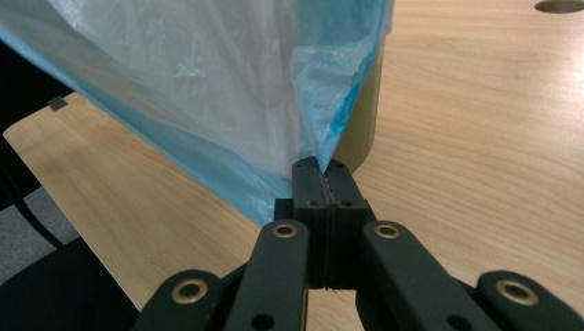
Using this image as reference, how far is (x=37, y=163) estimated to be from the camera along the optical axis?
337 millimetres

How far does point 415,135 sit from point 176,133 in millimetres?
183

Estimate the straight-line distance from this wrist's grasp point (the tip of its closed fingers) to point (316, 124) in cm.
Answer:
2.9

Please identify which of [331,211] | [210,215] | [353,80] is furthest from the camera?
[210,215]

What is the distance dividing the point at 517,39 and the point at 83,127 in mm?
519

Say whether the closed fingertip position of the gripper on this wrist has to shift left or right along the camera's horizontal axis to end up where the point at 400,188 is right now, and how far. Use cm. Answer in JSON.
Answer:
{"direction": "right", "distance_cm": 6.8}

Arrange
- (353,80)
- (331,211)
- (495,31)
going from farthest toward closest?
(495,31), (353,80), (331,211)

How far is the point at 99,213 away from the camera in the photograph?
0.254 meters

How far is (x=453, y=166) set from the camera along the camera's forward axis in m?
0.215

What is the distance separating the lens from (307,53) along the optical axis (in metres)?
0.133

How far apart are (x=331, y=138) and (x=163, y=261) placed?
152 millimetres

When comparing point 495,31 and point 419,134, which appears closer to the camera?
point 419,134

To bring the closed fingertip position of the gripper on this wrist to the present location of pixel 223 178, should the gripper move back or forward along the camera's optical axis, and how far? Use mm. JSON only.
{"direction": "forward", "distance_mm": 51}

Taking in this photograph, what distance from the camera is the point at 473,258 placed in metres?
0.166

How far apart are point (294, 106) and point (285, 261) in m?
0.087

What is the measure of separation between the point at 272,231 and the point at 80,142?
373mm

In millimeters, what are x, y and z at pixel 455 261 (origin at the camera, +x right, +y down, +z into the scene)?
(92, 54, 167)

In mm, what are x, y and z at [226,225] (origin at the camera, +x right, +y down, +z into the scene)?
(-47, 44, 217)

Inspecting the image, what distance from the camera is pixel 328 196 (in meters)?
0.088

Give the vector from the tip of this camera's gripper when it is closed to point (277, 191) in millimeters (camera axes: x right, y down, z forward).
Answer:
(-16, 7, 39)

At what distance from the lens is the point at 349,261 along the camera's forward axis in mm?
81

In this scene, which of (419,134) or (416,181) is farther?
(419,134)

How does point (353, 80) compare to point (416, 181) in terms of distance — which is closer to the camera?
point (353, 80)

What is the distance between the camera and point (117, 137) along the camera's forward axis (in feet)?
1.117

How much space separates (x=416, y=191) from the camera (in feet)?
0.677

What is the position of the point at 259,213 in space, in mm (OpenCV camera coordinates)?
(-17, 26, 160)

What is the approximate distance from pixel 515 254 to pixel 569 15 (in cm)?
33.3
